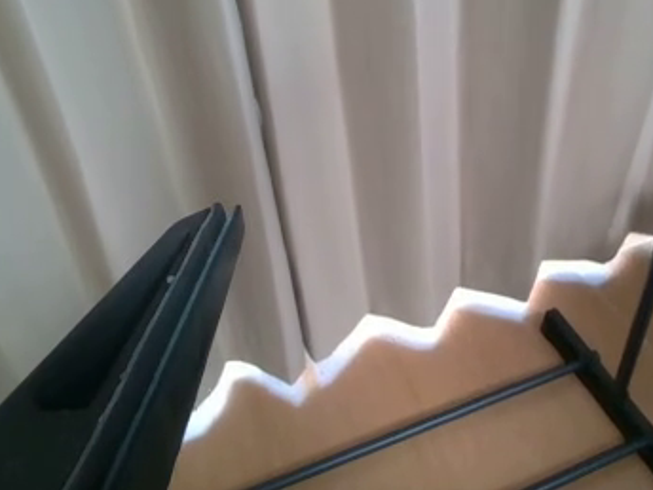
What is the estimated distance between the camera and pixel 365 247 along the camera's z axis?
998 millimetres

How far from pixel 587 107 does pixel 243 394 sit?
753 millimetres

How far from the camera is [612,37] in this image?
0.891 meters

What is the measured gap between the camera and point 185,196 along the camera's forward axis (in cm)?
83.3

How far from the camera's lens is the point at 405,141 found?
86.1cm

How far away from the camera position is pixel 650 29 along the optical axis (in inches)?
35.46

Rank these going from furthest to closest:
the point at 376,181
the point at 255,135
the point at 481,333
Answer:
the point at 481,333
the point at 376,181
the point at 255,135

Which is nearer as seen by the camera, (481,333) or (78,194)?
(78,194)

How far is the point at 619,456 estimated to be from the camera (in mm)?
890

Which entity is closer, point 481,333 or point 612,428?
point 612,428

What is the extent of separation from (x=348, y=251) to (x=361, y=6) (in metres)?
0.373

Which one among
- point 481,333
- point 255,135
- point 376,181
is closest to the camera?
point 255,135

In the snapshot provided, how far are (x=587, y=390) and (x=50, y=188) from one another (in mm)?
852

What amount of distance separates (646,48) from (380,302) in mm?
604

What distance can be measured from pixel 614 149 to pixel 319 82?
0.576 meters

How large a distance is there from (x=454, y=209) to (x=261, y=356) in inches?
15.44

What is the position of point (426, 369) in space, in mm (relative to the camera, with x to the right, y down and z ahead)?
(176, 219, 1087)

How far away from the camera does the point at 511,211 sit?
3.381 feet

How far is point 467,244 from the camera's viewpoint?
108.7 centimetres

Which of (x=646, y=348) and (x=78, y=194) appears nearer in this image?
(x=78, y=194)

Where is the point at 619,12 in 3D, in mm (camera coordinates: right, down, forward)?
(431, -345, 864)

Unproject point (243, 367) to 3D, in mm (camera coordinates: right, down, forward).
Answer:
(-136, 204, 1071)

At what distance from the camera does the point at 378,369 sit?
110.3cm
